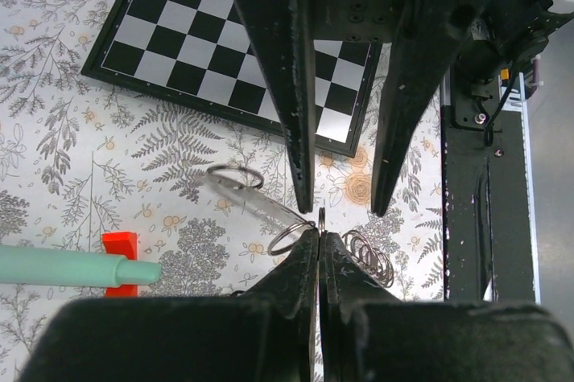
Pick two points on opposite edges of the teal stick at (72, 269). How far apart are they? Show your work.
Actual size ≈ 3.3 cm
Edge pixels: (72, 286), (74, 251)
Apparent size = √((74 - 72)² + (286 - 251)²) = 35 px
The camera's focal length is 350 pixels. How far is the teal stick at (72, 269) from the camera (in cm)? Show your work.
Distance from the camera = focal length × actual size / apparent size = 350 × 3.3 / 35 = 33.0 cm
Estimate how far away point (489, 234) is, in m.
0.45
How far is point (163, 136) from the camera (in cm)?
39.6
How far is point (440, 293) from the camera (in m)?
0.42
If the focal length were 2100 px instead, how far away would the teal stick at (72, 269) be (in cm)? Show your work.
Distance from the camera = focal length × actual size / apparent size = 2100 × 3.3 / 35 = 198.0 cm
